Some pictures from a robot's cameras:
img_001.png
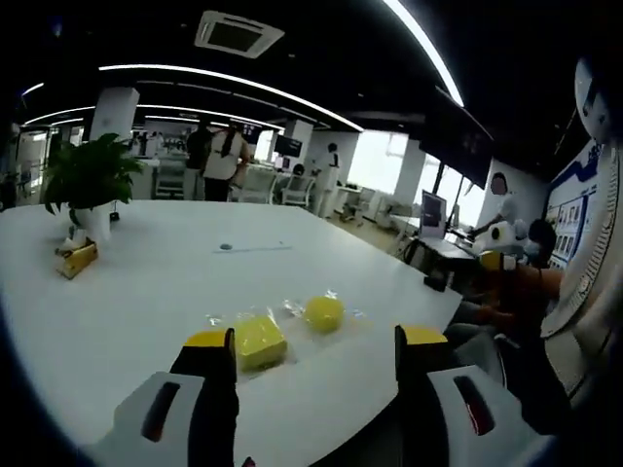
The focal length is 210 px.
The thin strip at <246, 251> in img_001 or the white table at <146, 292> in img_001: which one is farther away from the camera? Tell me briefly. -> The more distant is the thin strip.
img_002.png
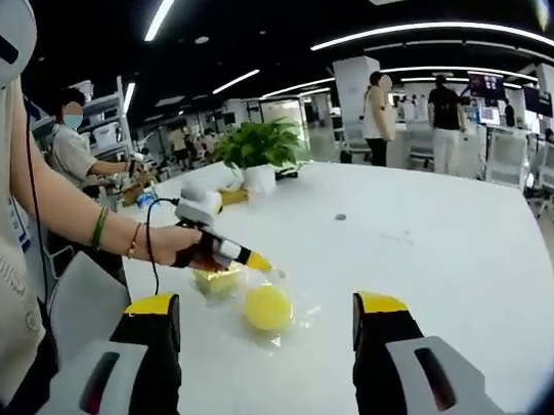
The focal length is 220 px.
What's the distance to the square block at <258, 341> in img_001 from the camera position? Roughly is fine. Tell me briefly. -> 275 mm or so.
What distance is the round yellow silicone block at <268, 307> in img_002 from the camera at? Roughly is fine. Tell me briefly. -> It's roughly 322 mm from the lens.
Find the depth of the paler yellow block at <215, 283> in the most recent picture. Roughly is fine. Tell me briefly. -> The paler yellow block at <215, 283> in the most recent picture sits about 409 mm away.
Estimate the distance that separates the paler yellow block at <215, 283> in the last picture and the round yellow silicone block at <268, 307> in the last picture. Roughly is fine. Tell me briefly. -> Roughly 142 mm.
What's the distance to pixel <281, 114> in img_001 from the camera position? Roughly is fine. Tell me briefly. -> About 6119 mm from the camera.
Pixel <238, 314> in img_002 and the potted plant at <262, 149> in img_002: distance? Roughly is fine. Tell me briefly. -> roughly 664 mm
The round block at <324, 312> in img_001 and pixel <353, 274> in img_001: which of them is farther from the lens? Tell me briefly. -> pixel <353, 274> in img_001
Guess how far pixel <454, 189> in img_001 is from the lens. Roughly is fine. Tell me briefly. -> About 3845 mm.
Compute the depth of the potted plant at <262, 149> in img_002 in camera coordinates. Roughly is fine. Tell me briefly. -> Its depth is about 863 mm.
